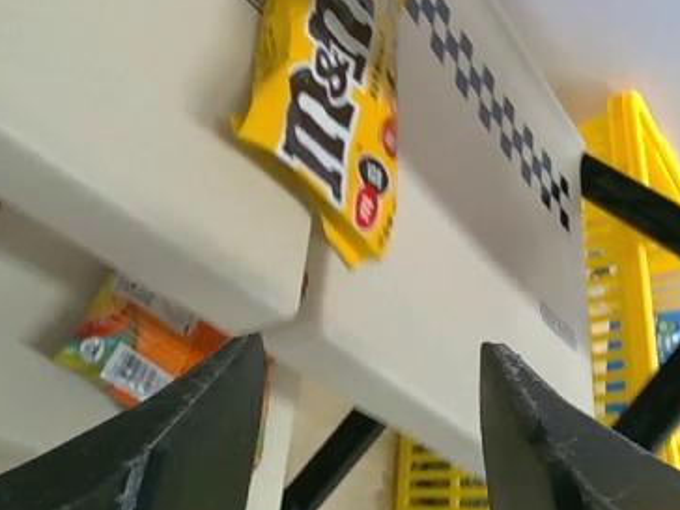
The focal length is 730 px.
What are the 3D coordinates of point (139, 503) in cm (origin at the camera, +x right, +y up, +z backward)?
(-2.1, -2.7, -8.1)

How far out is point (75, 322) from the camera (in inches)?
14.85

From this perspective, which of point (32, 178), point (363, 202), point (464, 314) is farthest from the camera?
point (464, 314)

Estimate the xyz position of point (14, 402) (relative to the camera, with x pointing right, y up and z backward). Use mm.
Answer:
(-146, -66, -344)

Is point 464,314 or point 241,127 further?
point 464,314

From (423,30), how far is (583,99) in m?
0.383

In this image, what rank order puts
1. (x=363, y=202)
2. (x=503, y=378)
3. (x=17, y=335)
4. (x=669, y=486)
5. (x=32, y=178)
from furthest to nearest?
(x=17, y=335) → (x=363, y=202) → (x=32, y=178) → (x=503, y=378) → (x=669, y=486)

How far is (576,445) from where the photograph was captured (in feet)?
0.293

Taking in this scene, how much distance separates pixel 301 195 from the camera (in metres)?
0.207

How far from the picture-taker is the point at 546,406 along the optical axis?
104 mm

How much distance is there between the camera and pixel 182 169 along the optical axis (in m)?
0.172

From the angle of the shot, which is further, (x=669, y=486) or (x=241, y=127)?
(x=241, y=127)

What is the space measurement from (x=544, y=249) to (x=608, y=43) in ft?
0.955

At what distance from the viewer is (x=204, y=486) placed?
10.6 cm

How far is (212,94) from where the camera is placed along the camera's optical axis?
0.610 ft

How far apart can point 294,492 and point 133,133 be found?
0.372 metres

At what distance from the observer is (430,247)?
0.871 feet

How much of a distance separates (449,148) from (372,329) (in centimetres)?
11.0

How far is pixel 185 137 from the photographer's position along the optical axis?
0.175 meters

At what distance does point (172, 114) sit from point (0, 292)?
21.7 cm

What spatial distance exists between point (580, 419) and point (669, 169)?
656mm

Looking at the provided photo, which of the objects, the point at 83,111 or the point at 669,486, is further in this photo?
the point at 83,111

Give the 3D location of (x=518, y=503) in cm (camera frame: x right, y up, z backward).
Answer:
(2.4, -3.4, -9.7)
